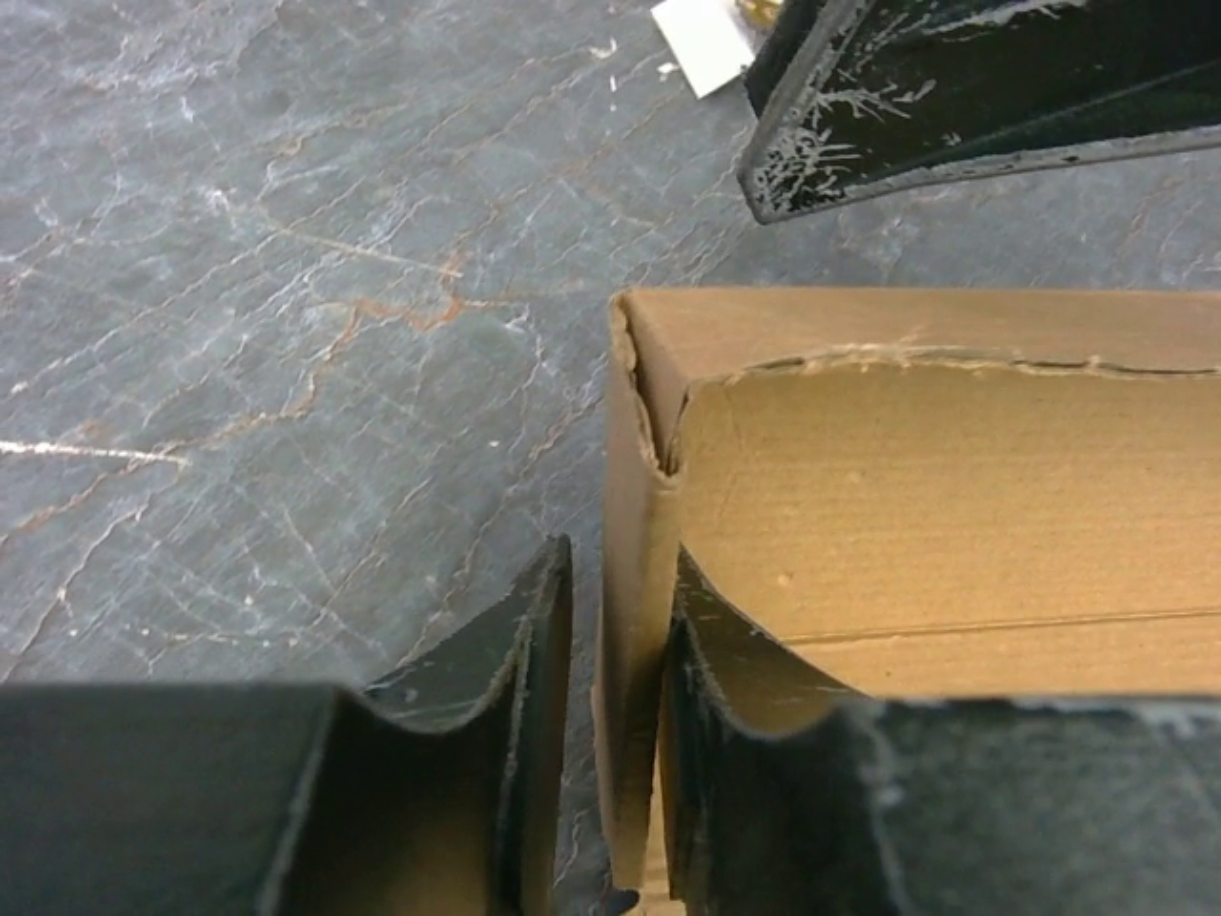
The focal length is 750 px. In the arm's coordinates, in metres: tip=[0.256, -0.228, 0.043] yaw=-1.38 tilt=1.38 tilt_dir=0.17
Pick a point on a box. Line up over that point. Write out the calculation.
Box: at (916, 478)
Going straight down, the gripper lands at: (610, 557)
Offset right in the picture: about 0.067 m
Offset up in the picture: about 0.021 m
Picture right, in the arm's axes = (cos(yaw), sin(yaw)) = (cos(-1.38), sin(-1.38)) = (0.190, -0.982)
Picture up, in the arm's axes = (-sin(yaw), cos(yaw)) = (0.982, 0.190)
Move = offset right * picture right + offset up * picture up = 0.067 * (0.190, -0.982) + 0.021 * (0.982, 0.190) = (0.033, -0.062) m
New position = tip + move = (0.256, -0.228) + (0.033, -0.062) = (0.289, -0.290) m
Length of the move = sqrt(0.033^2 + (-0.062)^2) = 0.070 m
Already lined up (within 0.02 m)? 0.070 >= 0.02, so no
